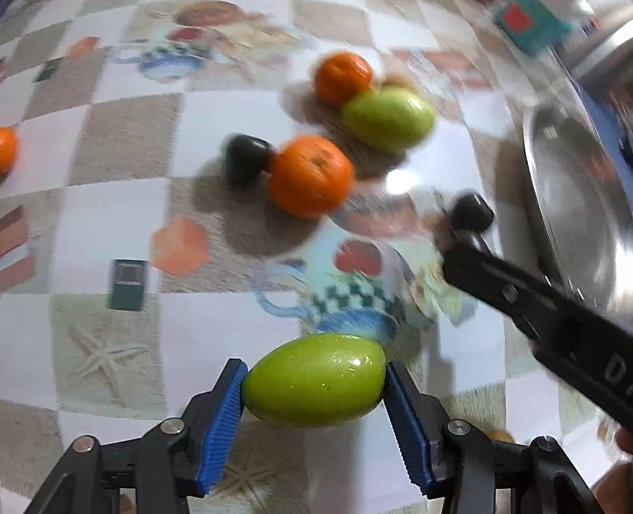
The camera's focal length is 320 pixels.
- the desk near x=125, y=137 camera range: 15.0 centimeters
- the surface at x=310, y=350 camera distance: 10.8 centimeters
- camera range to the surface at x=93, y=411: 11.5 centimeters
